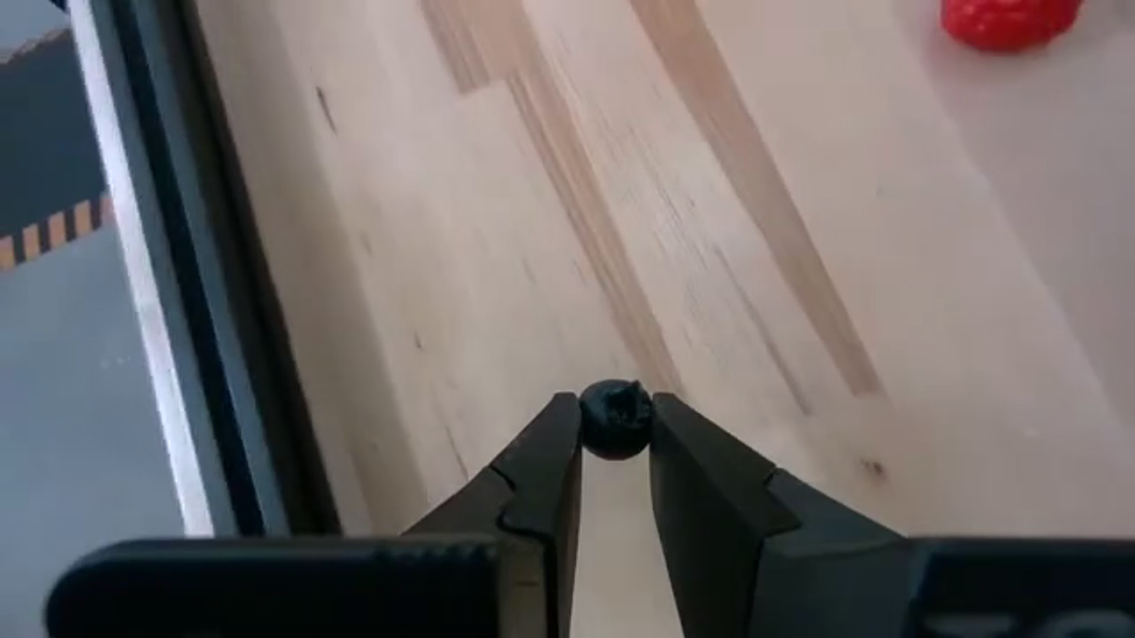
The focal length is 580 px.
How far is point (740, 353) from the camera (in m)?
0.14
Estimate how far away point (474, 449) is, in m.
0.15
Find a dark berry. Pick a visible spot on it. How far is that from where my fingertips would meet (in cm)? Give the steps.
Where the fingertips would meet: pixel (624, 424), depth ≈ 11.0 cm
Dark berry: pixel (616, 417), depth ≈ 10.3 cm
Ahead = object depth - fingertip depth = 10.3 - 11.0 = -0.7 cm
Right of the fingertips ≈ -0.2 cm
Down from the fingertips ≈ -0.2 cm
Straight-line distance = √(ahead² + right² + down²) = √((-0.7)² + (-0.2)² + (-0.2)²) = 0.8 cm
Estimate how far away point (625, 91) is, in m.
0.16
